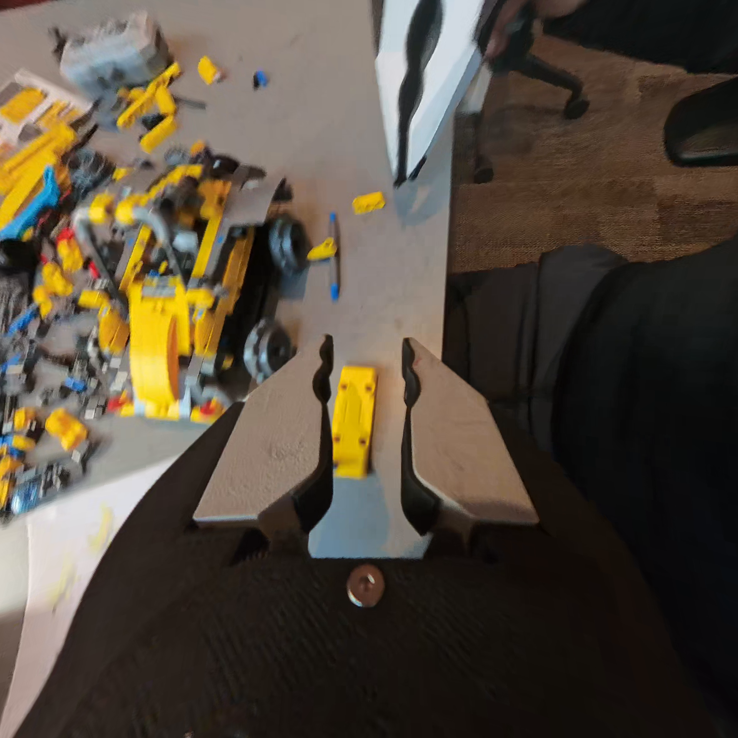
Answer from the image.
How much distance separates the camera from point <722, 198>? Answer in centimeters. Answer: 89.2 cm
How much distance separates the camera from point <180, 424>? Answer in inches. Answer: 8.4 in
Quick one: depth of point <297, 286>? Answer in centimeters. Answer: 23.2 cm
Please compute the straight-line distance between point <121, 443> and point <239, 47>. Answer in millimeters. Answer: 415 mm
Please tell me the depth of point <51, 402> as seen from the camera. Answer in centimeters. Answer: 23.6 cm
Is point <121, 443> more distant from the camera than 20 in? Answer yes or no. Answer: no
